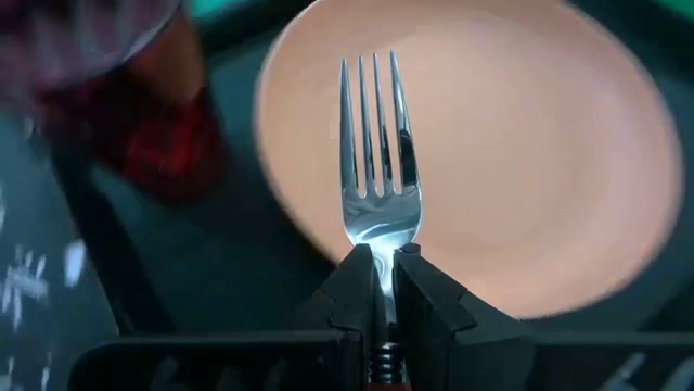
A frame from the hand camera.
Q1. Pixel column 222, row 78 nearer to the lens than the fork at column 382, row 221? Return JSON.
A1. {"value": false}

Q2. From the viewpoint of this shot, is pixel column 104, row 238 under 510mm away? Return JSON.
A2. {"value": true}

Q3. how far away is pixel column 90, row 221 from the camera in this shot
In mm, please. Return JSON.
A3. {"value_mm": 210}

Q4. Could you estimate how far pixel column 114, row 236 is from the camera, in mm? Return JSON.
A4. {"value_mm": 211}

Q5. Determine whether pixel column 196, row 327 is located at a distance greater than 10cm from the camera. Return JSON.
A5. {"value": true}

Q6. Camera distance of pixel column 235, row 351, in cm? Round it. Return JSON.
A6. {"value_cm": 3}

